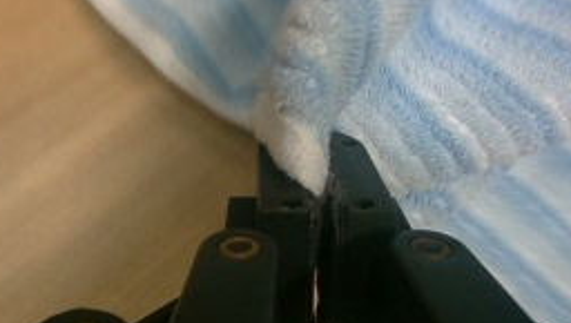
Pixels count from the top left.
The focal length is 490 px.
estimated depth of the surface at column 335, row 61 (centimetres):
10.6
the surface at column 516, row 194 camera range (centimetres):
13.3
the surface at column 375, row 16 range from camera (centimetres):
11.0
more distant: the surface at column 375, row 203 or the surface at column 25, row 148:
surface at column 25, row 148
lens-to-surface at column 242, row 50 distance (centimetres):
15.9
